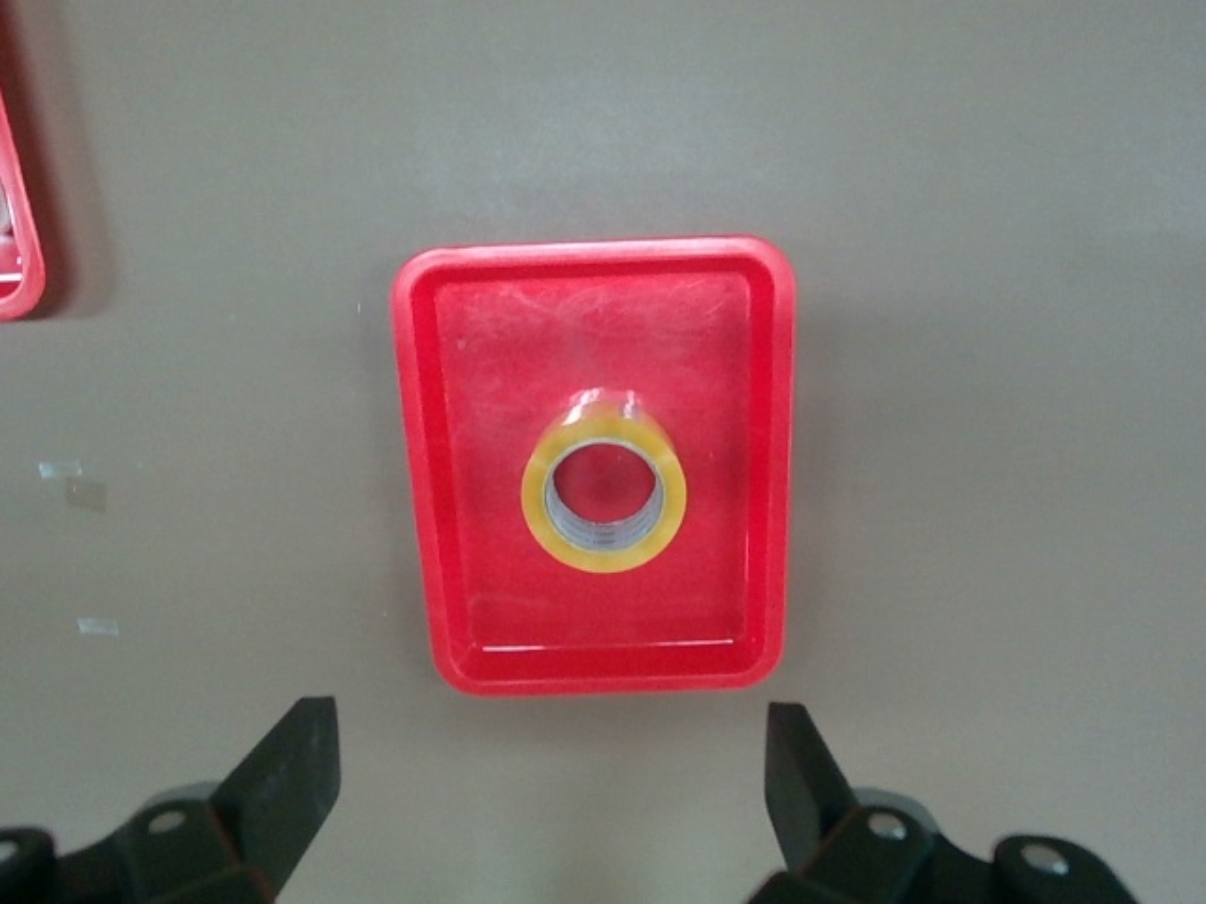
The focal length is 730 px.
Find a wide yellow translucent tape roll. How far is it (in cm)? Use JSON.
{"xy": [605, 547], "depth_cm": 51.6}
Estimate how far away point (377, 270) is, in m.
0.505
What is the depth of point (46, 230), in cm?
49.8
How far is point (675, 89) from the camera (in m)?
0.473
